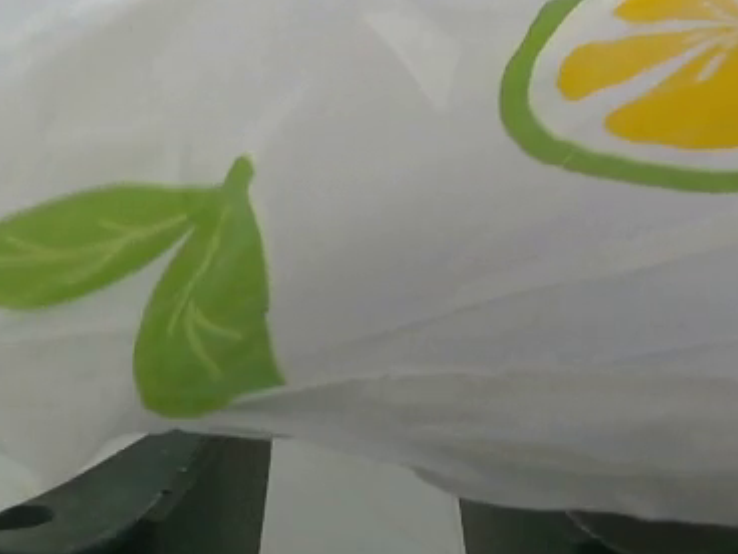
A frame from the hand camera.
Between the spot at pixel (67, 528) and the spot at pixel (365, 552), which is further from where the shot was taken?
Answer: the spot at pixel (365, 552)
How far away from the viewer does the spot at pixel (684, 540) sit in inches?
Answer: about 2.6 inches
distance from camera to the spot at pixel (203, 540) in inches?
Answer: about 3.7 inches
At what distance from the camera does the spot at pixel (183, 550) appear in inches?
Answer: about 3.3 inches
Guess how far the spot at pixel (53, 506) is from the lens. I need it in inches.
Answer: about 3.2 inches
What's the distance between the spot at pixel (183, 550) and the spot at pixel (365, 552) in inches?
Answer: about 5.7 inches
